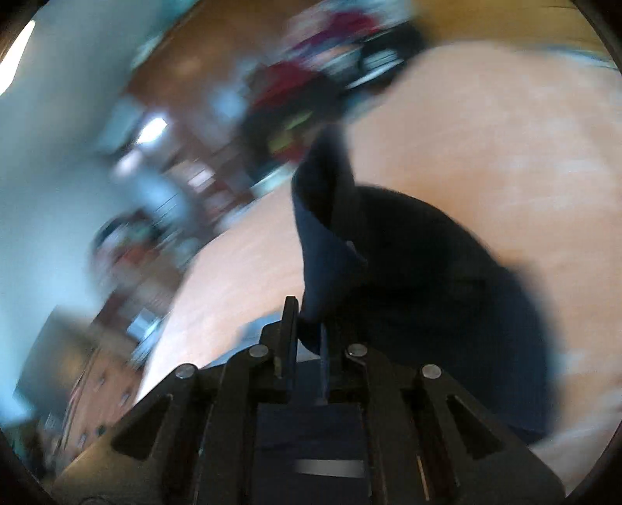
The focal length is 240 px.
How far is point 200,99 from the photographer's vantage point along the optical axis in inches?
66.96

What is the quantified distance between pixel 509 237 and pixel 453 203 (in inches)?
4.98

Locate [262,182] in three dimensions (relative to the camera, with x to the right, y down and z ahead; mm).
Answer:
(-352, -504, 1758)

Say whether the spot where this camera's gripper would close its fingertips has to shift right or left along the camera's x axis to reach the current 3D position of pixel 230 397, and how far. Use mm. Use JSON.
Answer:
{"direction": "left", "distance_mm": 23}

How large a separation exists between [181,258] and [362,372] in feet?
7.830

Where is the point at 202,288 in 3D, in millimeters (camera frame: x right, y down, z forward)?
(-471, 176, 976)

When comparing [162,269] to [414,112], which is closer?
[414,112]

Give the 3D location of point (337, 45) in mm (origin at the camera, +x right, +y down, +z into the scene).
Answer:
(180, -1319, 1128)

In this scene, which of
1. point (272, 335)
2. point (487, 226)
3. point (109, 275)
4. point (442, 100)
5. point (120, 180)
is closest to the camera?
point (272, 335)

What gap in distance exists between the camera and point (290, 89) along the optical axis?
124.0 cm

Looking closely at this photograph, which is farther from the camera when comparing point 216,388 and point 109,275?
point 109,275

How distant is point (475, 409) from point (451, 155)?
0.482 meters

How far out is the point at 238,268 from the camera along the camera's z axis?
84.4cm

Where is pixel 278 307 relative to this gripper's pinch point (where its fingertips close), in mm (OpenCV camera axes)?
(-69, 95, 394)

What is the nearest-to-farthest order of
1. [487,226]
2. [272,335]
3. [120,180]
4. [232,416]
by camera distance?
1. [232,416]
2. [272,335]
3. [487,226]
4. [120,180]

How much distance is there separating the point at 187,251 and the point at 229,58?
1.886 m

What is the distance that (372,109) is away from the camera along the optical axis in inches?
36.68

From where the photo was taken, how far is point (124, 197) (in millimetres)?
2029

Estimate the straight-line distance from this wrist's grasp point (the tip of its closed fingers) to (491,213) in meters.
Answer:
0.327

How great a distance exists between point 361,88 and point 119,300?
230.6cm

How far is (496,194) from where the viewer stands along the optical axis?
0.935 feet

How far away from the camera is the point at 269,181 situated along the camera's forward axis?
67.29 inches

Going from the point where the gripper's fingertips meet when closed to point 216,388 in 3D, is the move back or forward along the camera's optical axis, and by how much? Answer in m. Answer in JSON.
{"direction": "back", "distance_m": 0.066}

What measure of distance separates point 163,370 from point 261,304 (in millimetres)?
548

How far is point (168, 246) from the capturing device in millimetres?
2059

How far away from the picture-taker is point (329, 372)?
70mm

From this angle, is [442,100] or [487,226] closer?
[487,226]
